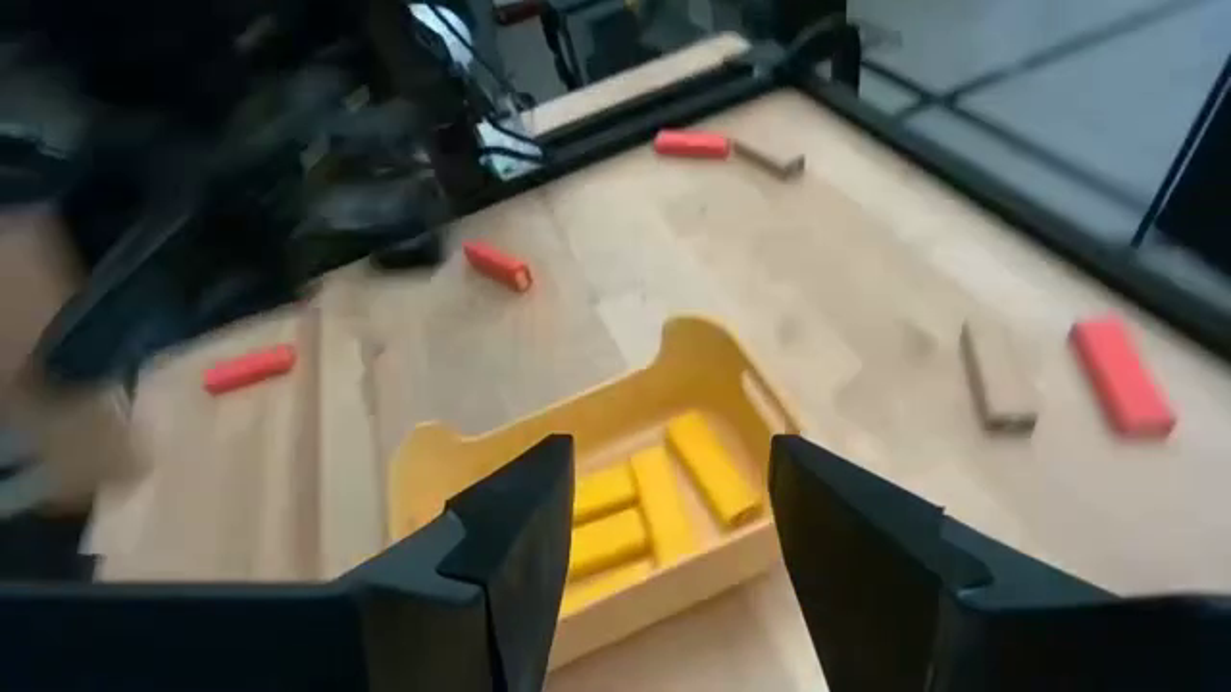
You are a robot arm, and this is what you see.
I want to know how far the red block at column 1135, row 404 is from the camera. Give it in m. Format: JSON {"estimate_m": 0.328}
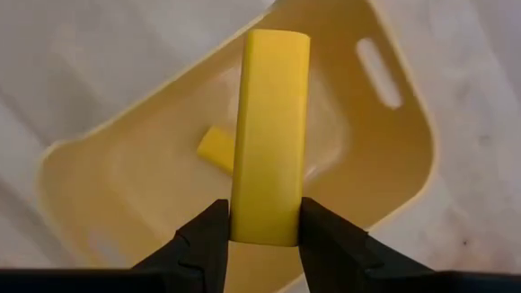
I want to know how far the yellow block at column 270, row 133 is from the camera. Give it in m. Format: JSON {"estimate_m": 0.090}
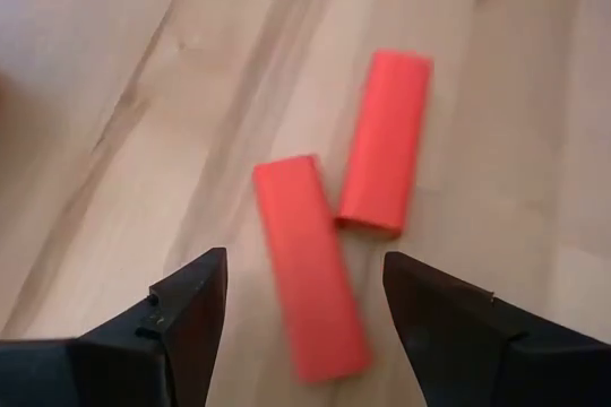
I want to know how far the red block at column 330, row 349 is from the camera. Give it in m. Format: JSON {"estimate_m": 0.118}
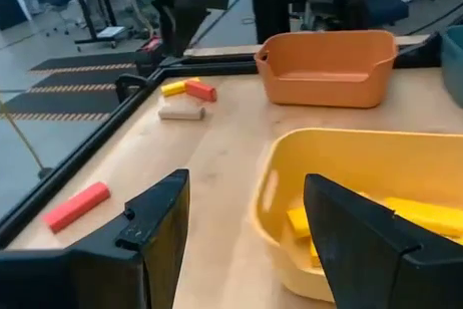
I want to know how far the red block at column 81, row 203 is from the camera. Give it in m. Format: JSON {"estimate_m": 0.385}
